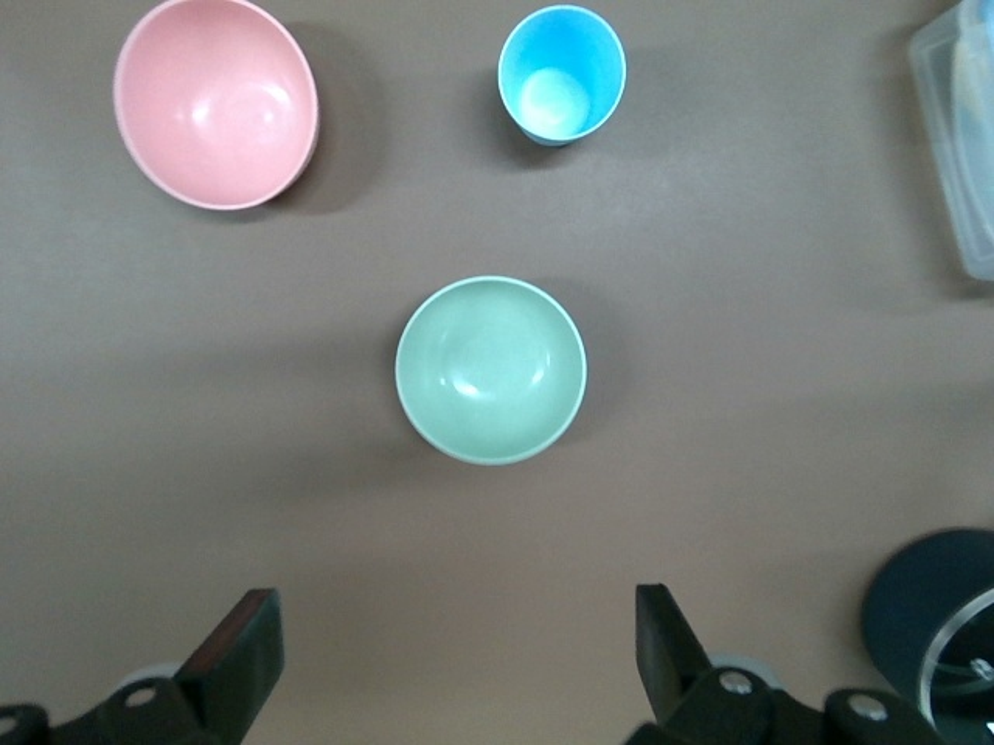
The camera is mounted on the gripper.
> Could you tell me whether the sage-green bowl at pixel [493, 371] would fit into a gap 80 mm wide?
No.
